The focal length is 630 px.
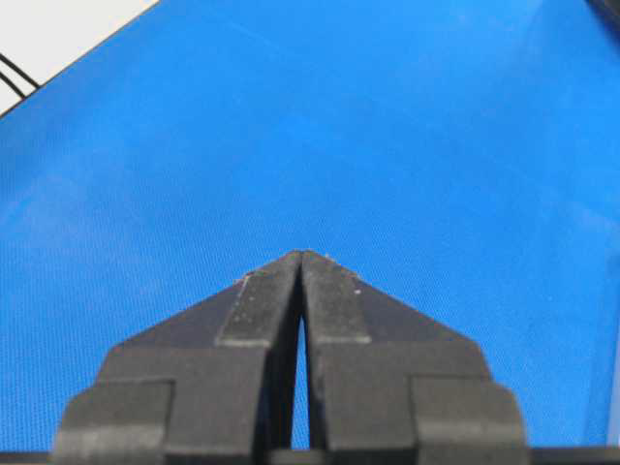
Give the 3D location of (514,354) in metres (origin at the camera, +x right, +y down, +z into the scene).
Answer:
(0.089, 0.048, 0.268)

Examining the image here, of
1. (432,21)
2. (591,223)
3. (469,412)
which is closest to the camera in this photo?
(469,412)

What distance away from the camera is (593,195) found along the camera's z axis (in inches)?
13.49

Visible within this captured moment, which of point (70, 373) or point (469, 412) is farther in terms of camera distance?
point (70, 373)

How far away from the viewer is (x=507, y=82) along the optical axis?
0.394 metres

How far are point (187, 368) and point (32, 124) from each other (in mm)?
261

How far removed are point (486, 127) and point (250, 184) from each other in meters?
0.149

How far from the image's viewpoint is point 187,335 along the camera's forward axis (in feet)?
0.287

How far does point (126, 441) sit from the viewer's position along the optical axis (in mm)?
66

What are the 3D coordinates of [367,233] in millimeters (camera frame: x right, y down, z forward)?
(29, -4, 295)

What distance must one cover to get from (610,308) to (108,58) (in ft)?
0.935

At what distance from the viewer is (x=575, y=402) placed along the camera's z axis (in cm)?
25.9

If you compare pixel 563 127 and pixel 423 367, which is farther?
pixel 563 127

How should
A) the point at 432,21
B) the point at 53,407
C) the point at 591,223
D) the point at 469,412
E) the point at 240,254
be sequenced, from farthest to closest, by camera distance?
the point at 432,21 → the point at 591,223 → the point at 240,254 → the point at 53,407 → the point at 469,412

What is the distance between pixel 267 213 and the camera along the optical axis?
0.292 meters

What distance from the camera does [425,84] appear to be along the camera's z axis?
378 millimetres

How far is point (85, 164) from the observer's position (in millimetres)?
290

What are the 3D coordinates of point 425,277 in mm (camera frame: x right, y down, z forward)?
(54, 16, 285)

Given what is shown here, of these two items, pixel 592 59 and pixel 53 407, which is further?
pixel 592 59

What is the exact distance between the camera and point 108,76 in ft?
1.087

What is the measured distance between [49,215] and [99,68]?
10.4 cm

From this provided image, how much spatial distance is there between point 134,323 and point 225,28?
208mm

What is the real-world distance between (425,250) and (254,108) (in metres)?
0.119
